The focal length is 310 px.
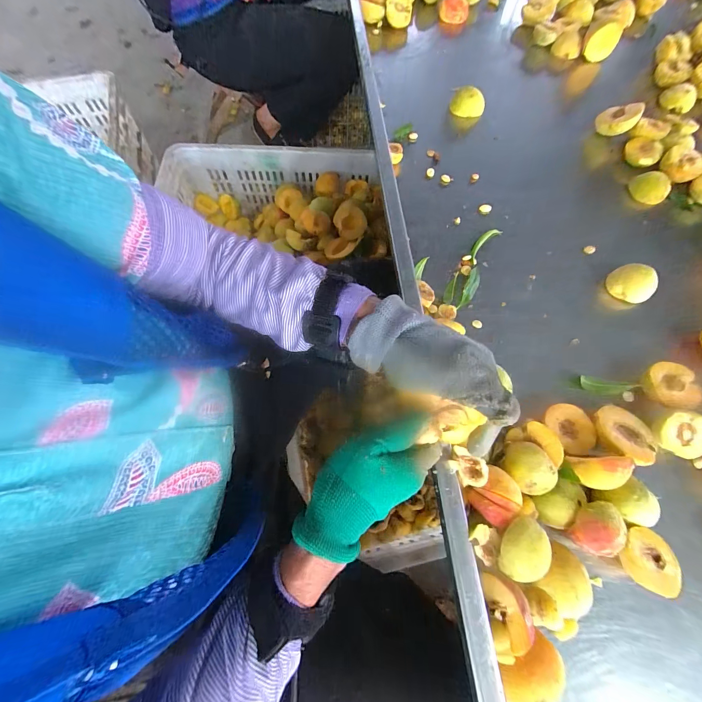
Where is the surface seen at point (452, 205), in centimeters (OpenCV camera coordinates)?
(16.6, -23.9, 51.3)

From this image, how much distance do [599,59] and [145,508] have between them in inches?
43.14

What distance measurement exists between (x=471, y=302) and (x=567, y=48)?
0.698 meters

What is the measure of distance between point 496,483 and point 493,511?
0.026 m

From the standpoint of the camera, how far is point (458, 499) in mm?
300

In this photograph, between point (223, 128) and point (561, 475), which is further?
point (223, 128)

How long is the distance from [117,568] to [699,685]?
0.513 m

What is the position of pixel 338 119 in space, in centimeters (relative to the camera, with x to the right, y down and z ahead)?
(-4.1, -77.2, 104.1)

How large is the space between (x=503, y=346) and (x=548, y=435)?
0.130 meters

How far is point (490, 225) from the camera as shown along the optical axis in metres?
0.498

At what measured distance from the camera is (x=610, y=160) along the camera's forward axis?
1.900ft

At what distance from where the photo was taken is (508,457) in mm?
337

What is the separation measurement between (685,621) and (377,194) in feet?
2.847

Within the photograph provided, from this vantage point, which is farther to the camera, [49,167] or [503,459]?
[503,459]

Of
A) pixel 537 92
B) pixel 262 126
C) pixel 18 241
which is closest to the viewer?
pixel 18 241

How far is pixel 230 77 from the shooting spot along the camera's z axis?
92.2 cm

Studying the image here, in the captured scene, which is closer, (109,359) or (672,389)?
(109,359)

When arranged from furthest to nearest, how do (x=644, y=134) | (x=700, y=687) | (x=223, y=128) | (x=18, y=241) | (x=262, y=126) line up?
(x=223, y=128) > (x=262, y=126) > (x=644, y=134) > (x=700, y=687) > (x=18, y=241)

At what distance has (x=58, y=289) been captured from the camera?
153 millimetres

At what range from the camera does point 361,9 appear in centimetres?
64.8

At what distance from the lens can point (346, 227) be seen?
604 mm

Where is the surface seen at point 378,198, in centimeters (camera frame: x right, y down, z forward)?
(7.1, -39.2, 80.2)

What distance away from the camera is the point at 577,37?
66.6 cm
